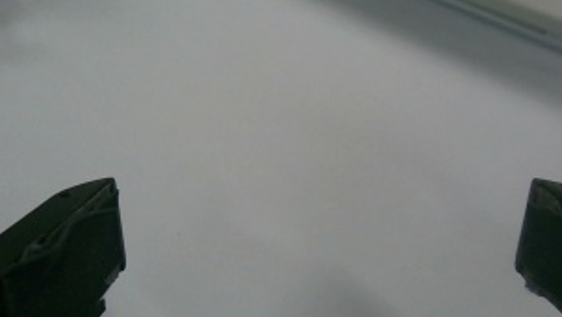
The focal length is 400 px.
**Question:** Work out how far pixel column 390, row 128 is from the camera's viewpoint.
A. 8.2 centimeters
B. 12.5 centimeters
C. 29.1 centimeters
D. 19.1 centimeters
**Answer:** D.

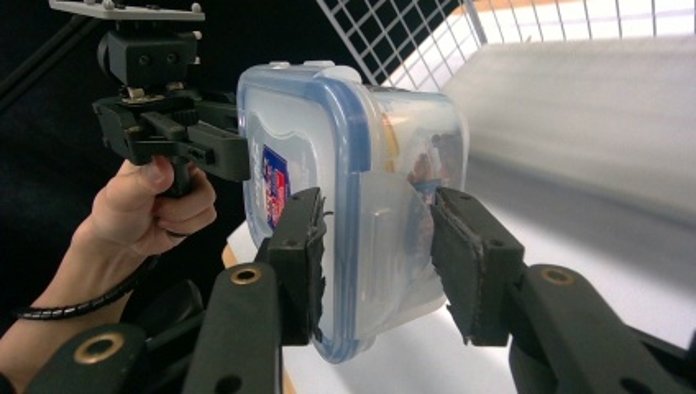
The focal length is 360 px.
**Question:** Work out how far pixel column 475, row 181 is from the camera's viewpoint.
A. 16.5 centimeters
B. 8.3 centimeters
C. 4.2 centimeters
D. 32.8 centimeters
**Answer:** D.

